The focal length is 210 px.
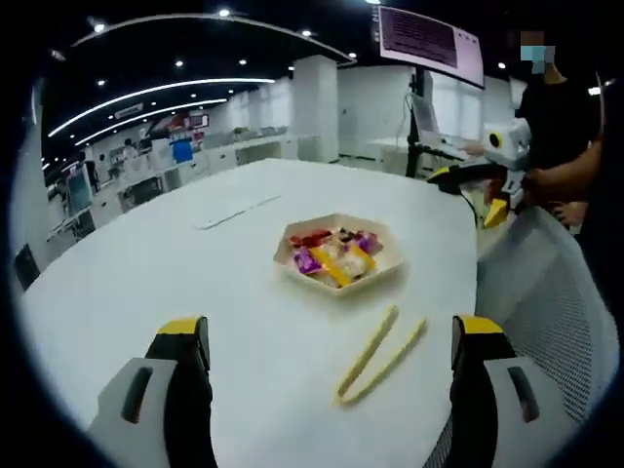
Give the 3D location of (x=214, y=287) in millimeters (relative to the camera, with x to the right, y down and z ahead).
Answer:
(-183, 91, 294)

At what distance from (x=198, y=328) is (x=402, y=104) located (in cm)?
506.4

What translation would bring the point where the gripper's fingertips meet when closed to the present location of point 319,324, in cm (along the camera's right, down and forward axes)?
(-0.7, 6.6, 11.8)

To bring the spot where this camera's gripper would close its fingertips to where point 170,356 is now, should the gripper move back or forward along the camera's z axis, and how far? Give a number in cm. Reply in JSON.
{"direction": "back", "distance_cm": 7.2}

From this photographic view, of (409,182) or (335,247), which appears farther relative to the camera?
(409,182)

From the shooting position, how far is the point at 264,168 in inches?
40.34

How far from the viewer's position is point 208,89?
4.323 metres

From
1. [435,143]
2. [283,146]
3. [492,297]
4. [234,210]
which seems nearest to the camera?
[492,297]

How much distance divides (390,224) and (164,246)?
0.560 meters

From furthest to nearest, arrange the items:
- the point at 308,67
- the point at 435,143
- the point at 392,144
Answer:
1. the point at 308,67
2. the point at 392,144
3. the point at 435,143

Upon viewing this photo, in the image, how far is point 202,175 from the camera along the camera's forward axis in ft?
6.638

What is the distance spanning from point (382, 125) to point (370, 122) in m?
0.298

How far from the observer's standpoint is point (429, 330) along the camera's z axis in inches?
8.65

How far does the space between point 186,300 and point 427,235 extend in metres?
0.486

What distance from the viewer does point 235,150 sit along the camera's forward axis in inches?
90.71

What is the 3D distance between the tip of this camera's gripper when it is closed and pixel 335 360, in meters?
0.118

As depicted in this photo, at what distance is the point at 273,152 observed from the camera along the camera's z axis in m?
3.038

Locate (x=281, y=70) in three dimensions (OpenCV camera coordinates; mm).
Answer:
(-1267, -4446, 4327)

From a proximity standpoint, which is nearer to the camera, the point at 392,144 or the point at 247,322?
the point at 247,322

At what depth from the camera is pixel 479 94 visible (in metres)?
2.771

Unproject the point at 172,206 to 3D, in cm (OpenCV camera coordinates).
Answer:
(-60.2, -9.8, 63.2)

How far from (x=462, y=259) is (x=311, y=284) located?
0.292m

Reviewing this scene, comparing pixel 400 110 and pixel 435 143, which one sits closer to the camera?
pixel 435 143

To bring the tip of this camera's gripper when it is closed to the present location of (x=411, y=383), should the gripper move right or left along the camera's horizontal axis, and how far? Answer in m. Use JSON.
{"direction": "right", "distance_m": 0.092}

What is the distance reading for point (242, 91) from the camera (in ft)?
16.969

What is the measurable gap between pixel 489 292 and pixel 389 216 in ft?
1.006

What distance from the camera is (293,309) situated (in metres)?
0.263
